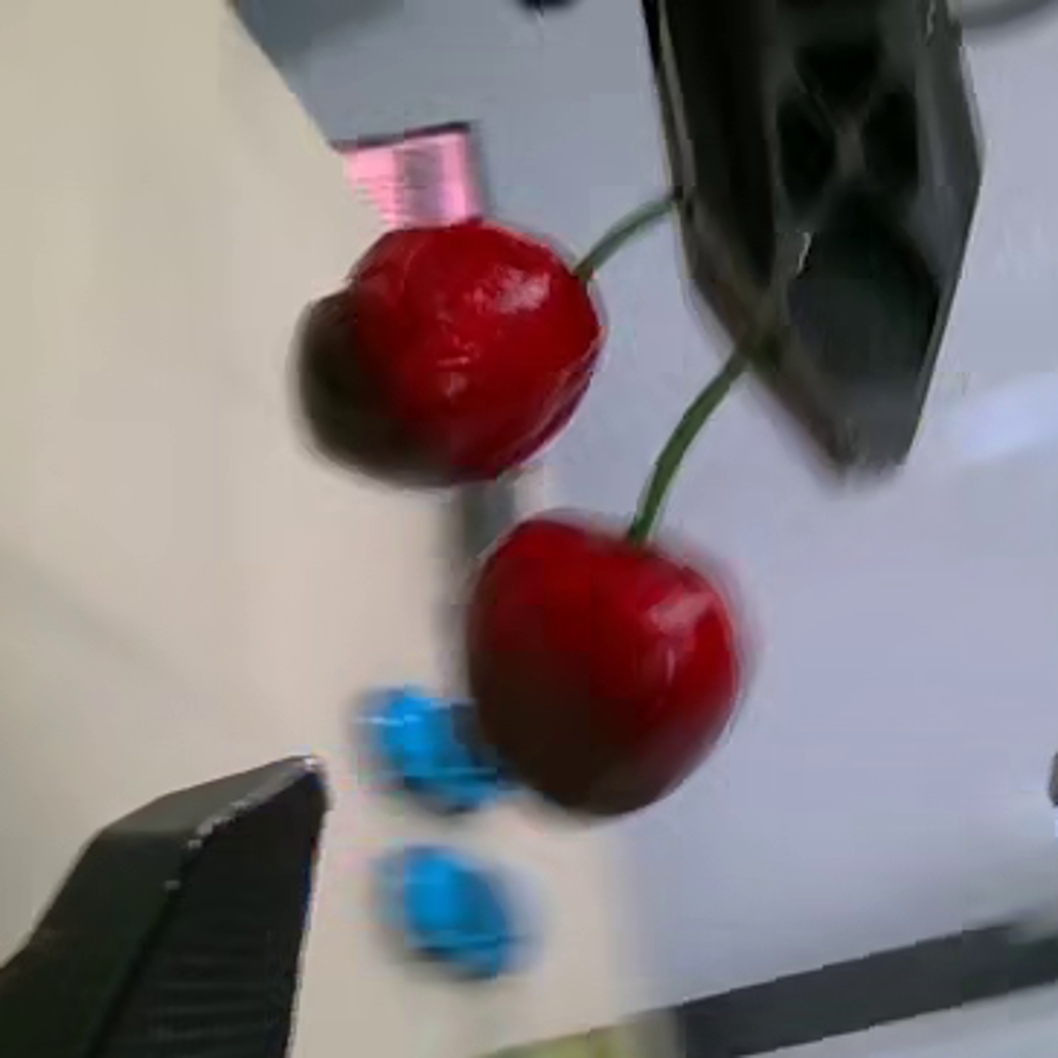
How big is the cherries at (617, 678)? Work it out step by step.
Physical span ≈ 2.7 cm
Edge pixels: (467, 624), (732, 720)
Apparent span = √((732 - 467)² + (720 - 624)²) = 282 px
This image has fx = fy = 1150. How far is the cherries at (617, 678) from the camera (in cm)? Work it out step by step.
Distance = focal length · physical span / apparent span = 1150 · 2.7 / 282 = 11.0 cm
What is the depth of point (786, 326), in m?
0.097
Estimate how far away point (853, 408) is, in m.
0.099
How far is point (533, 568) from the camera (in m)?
0.108
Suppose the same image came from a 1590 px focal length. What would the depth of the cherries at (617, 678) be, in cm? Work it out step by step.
Distance = focal length · physical span / apparent span = 1590 · 2.7 / 282 = 15.2 cm
